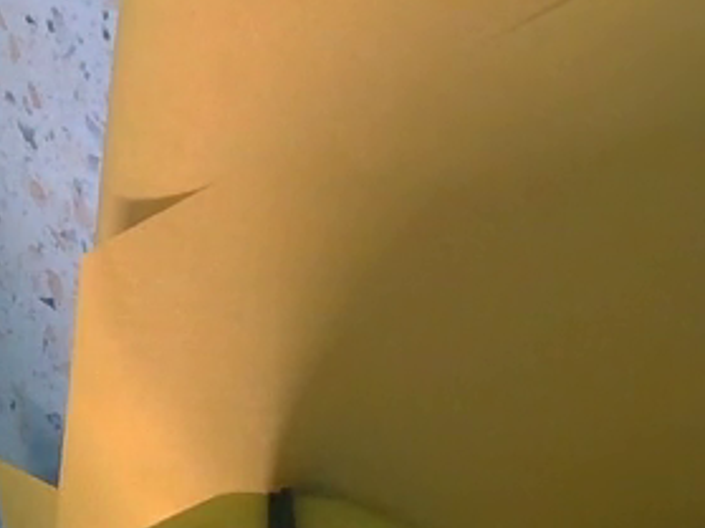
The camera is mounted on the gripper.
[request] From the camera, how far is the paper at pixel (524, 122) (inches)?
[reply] roughly 2.6in
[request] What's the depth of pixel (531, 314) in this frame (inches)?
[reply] roughly 2.7in
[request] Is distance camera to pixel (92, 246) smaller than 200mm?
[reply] yes
